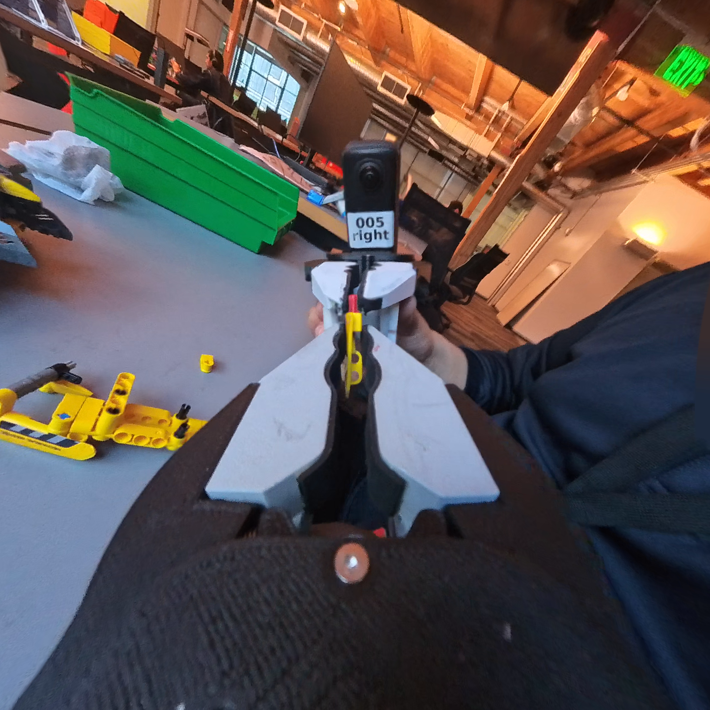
**is point (202, 236) behind point (536, 577) depth-wise**
yes

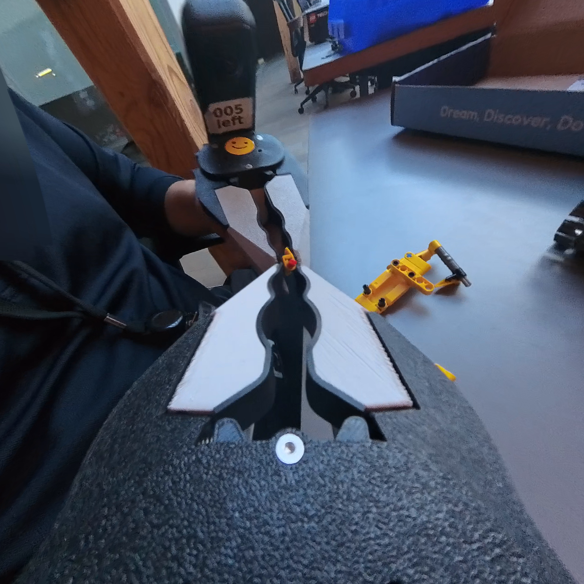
**is point (423, 314) behind point (57, 3) depth-wise**
no

